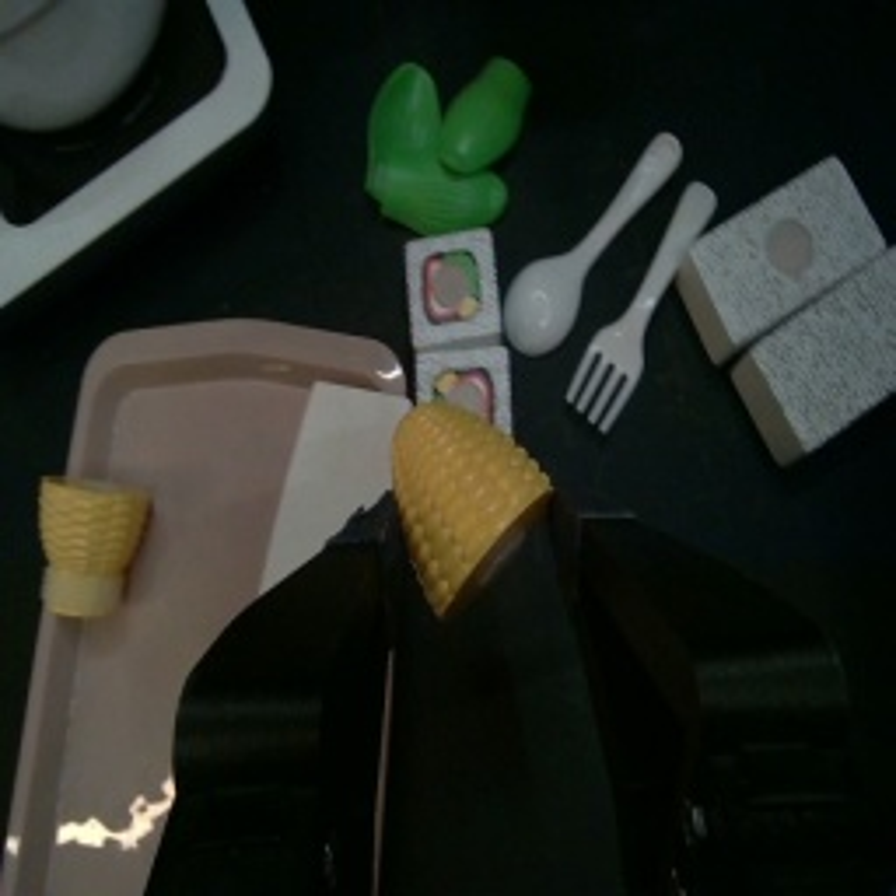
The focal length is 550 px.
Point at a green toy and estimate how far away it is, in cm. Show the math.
Position in the image: (449, 127)
Opposite edges: (442, 162), (526, 78)
Size in the image = sqrt((526 - 442)^2 + (162 - 78)^2) = 119 px
Actual size: about 5.3 cm
Distance from the camera = focal length * actual size / size in the image = 550 * 5.3 / 119 = 24.5 cm
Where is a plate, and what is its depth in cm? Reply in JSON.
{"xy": [197, 631], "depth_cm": 22.5}
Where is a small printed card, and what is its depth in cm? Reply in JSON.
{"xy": [456, 323], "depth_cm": 21.8}
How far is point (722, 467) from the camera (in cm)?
21.4
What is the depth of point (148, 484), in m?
0.241
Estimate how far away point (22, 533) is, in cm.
24.4
